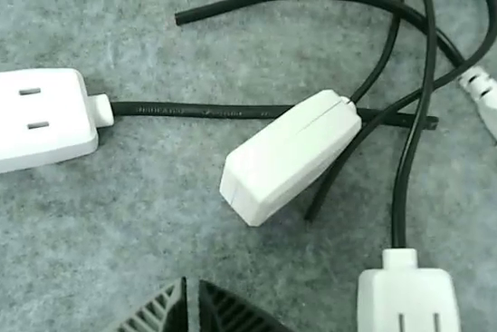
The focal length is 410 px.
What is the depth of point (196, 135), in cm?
16.3
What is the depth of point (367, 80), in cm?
16.5
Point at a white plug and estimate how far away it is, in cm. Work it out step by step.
Pixel: (27, 118)
Endpoints: (19, 71), (31, 166)
Span in pixels = sqrt((31 - 19)**2 + (166 - 71)**2) = 96 px
Actual span ~ 3.2 cm
Distance from the camera = focal length * actual span / span in pixels = 410 * 3.2 / 96 = 13.7 cm
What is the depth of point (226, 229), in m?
0.158
